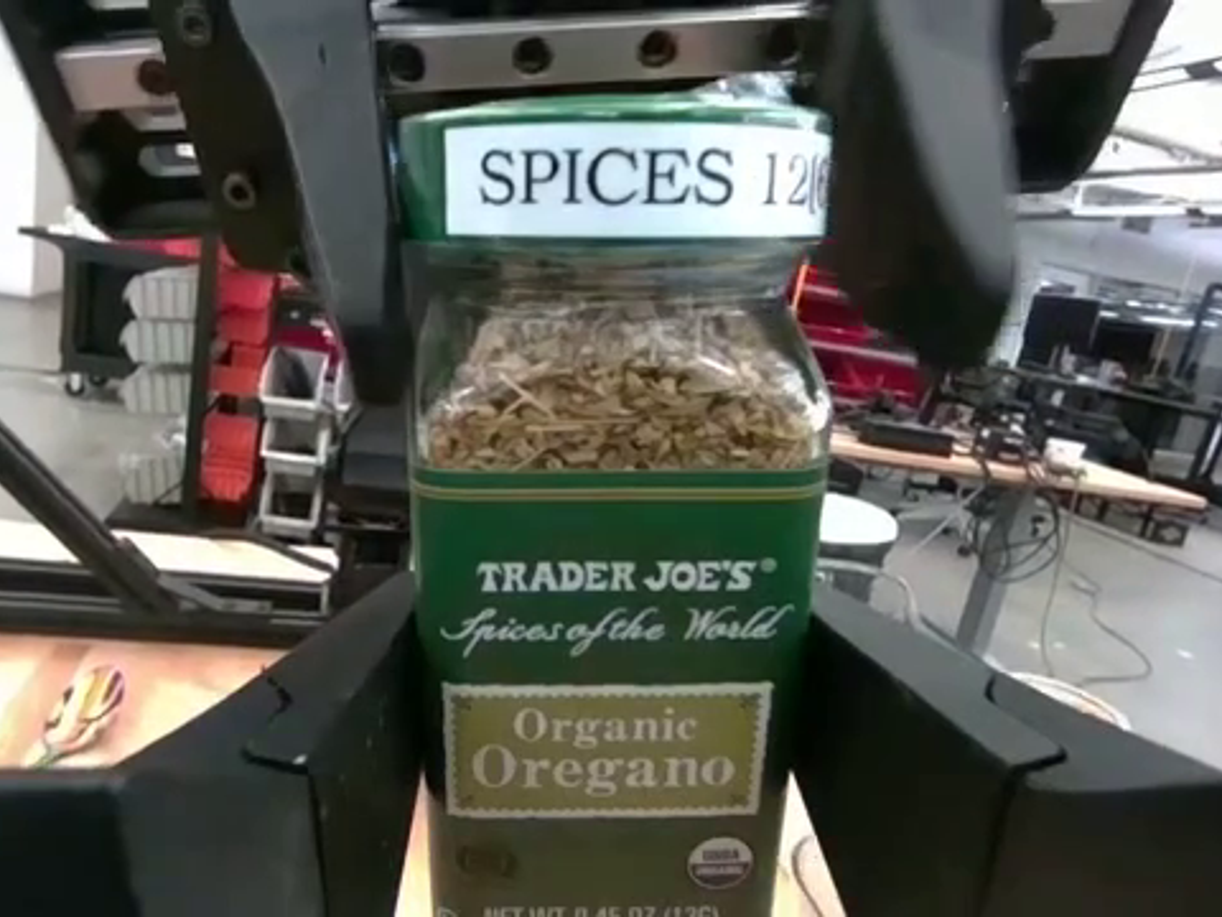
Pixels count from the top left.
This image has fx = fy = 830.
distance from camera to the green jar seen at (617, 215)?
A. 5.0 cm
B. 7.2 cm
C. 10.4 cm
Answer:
B. 7.2 cm
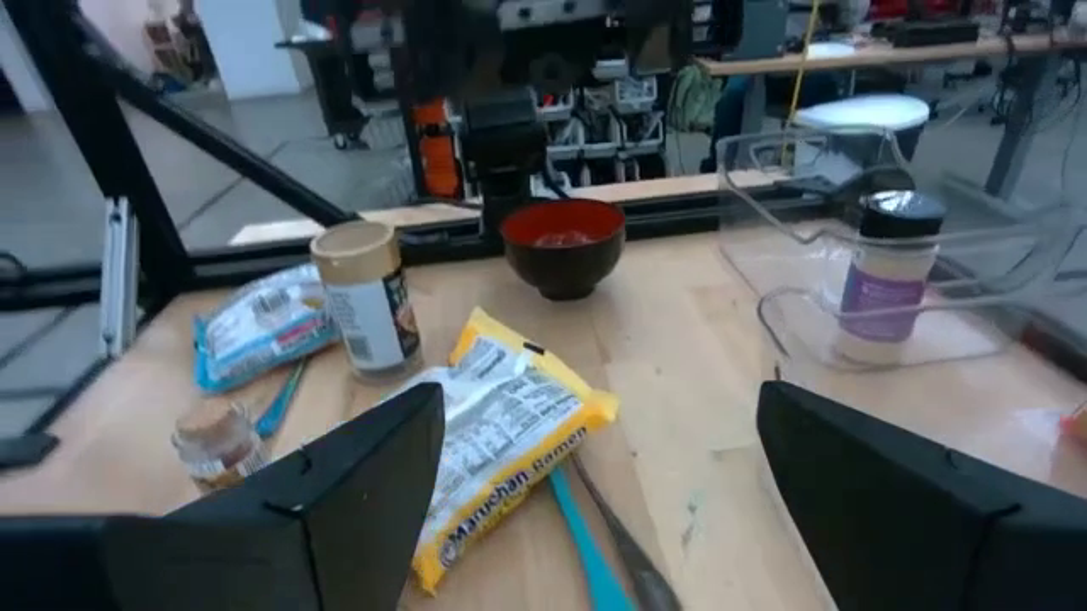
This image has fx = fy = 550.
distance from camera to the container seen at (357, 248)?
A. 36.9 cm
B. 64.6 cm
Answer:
A. 36.9 cm
